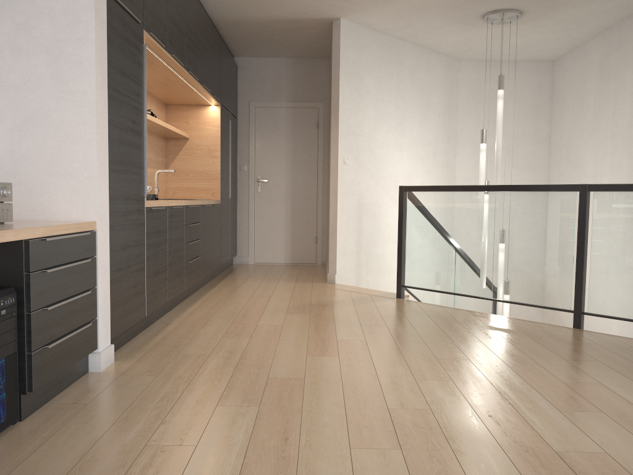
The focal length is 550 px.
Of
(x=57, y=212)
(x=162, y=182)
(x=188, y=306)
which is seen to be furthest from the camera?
(x=162, y=182)

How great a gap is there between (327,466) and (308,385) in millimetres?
779

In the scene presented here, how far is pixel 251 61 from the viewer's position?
713 cm

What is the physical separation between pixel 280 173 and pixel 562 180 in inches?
140

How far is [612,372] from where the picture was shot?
9.30 feet

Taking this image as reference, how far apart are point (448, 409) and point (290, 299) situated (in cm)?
262

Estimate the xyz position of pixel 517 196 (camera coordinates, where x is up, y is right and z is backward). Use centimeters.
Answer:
(31, 151, -410)

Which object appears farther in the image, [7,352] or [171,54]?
[171,54]

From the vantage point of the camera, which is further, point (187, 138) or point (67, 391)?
point (187, 138)

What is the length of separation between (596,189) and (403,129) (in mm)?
2961

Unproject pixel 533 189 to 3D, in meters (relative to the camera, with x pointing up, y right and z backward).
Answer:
(0.35, 1.58, -3.99)

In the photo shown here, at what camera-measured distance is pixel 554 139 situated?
7.05 meters

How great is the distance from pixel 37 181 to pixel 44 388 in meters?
1.01

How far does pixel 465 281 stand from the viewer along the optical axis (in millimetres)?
4446

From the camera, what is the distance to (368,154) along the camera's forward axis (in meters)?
5.95

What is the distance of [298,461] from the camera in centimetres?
182

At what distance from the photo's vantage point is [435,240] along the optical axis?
4630 mm

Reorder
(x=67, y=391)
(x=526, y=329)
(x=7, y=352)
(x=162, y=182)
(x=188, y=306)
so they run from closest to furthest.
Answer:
(x=7, y=352), (x=67, y=391), (x=526, y=329), (x=188, y=306), (x=162, y=182)

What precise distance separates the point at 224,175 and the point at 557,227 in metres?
3.67

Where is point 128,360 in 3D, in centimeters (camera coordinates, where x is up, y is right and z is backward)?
(-66, -101, -293)

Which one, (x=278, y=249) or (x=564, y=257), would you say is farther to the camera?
(x=278, y=249)

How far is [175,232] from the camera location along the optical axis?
13.6 feet

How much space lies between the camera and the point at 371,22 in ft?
18.6
